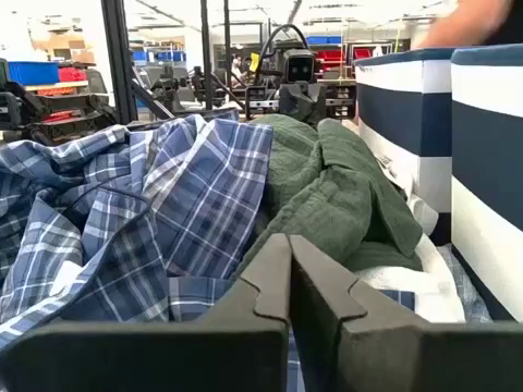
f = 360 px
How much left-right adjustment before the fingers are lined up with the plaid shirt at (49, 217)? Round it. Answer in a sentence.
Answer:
Centering the tool tip on the plaid shirt at (49, 217) calls for a sideways translation of 16 cm left.
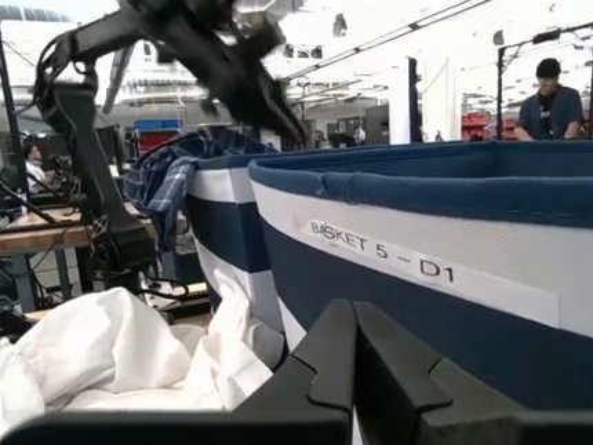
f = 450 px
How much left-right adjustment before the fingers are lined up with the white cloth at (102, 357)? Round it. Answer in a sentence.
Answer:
Centering the tool tip on the white cloth at (102, 357) calls for a sideways translation of 20 cm left.
